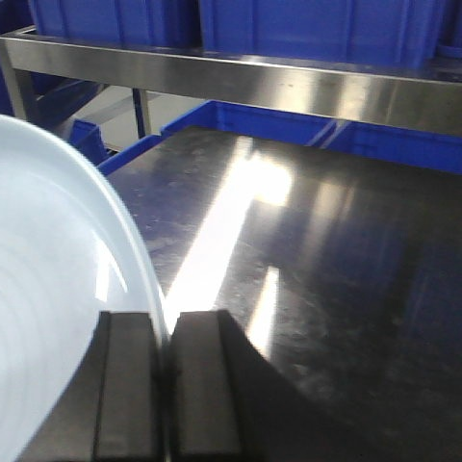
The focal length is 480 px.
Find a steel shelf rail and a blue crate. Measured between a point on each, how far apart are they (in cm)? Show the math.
Steel shelf rail: at (427, 100), depth ≈ 53.7 cm
Blue crate: at (385, 33), depth ≈ 56.9 cm
Difference across the image ≈ 9.3 cm
Depth difference = 56.9 - 53.7 = 3.2 cm
Distance = √(difference across the image² + depth difference²) = √(9.3² + 3.2²) = 9.8 cm
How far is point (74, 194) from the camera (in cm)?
21.1
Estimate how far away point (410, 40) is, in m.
0.56
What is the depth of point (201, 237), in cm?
50.8
